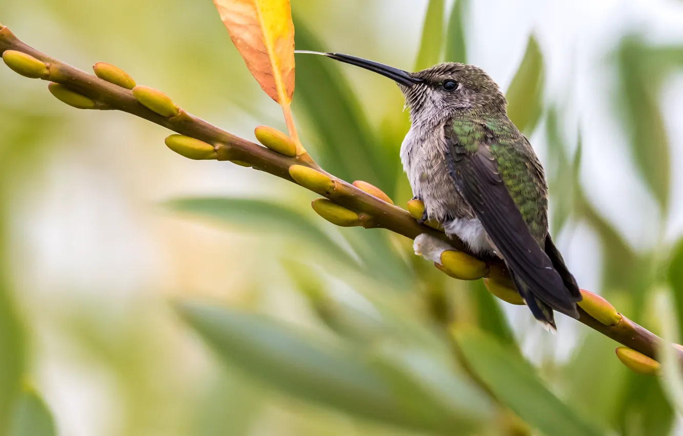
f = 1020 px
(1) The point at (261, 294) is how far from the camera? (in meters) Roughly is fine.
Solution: 0.29 m.
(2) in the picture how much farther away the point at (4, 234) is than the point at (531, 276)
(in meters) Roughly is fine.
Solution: 0.09 m.
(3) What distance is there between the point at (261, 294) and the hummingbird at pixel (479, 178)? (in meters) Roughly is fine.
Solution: 0.08 m.
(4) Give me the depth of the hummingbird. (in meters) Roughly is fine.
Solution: 0.23 m.
